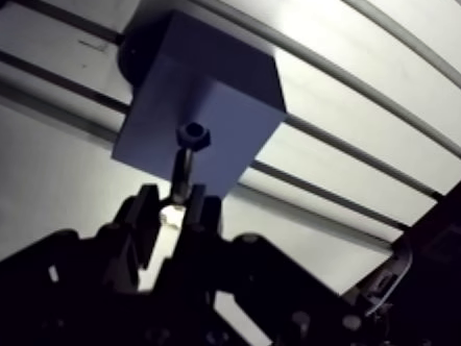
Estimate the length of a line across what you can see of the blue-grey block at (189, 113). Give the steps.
Real size ≈ 9.7 cm
Edge pixels: (162, 177), (224, 32)
Size in pixels = √((224 − 162)² + (177 − 32)²) = 158 px
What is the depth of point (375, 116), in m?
0.30
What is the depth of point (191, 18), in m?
0.24
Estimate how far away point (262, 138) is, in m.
0.22
